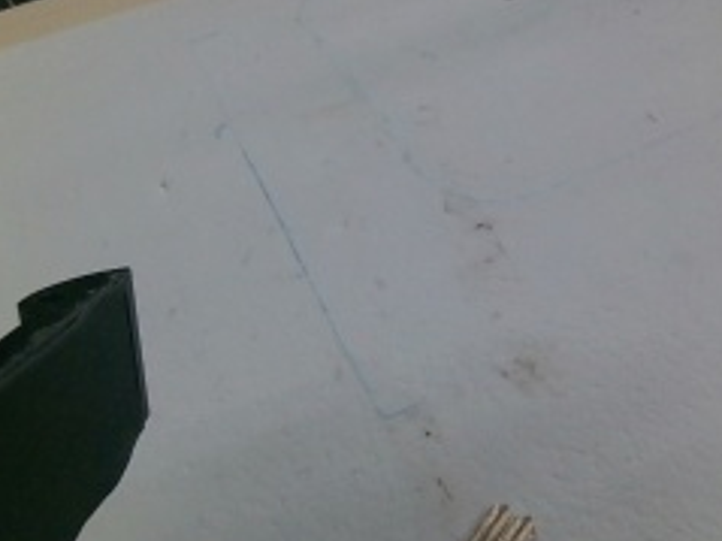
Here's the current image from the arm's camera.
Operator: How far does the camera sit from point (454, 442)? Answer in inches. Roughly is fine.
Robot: 7 inches
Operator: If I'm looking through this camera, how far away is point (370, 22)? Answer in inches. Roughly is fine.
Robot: 12 inches
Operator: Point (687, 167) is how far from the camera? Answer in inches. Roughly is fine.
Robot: 9 inches
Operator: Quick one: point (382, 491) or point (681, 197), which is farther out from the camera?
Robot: point (681, 197)
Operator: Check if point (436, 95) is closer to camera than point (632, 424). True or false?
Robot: false
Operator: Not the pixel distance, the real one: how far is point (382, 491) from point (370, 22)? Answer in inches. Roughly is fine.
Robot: 9 inches
